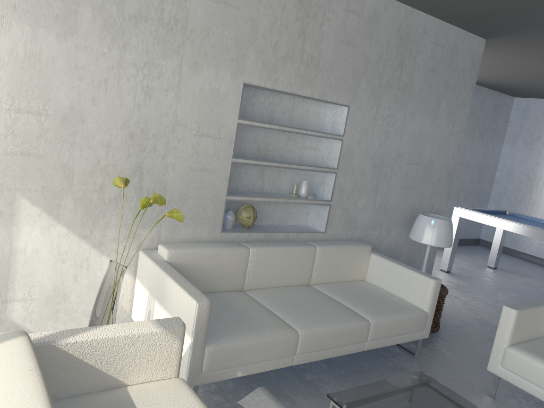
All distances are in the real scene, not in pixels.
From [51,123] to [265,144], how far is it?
1484mm

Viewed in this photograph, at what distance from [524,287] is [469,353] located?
274 centimetres

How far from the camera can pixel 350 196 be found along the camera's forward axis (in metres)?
3.74

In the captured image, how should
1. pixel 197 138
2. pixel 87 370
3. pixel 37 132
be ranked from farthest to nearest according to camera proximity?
pixel 197 138 > pixel 37 132 > pixel 87 370

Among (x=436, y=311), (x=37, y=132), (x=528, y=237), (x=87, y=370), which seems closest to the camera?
(x=87, y=370)

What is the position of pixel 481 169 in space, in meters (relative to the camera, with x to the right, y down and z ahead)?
(3.36, -0.55, 7.57)

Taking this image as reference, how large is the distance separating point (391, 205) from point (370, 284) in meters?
0.79

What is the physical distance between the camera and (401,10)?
3589mm

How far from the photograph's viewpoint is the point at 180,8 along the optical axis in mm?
2646

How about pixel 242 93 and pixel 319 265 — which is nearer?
pixel 242 93

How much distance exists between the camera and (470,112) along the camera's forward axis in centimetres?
707

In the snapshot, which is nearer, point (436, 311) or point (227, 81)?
point (227, 81)

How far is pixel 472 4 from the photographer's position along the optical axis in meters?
3.33

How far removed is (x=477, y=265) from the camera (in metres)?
6.50

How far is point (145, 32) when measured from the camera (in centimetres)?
257

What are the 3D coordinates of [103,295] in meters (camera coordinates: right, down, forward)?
(-0.82, 0.44, 2.30)

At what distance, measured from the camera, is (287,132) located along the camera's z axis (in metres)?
3.25

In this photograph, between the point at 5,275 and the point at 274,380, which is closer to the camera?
the point at 5,275

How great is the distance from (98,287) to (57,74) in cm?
121

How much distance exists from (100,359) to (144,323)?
0.21 m

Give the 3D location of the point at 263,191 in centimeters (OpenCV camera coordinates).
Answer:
(-6, -9, 352)

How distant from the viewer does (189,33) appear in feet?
8.88

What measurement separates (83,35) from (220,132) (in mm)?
945
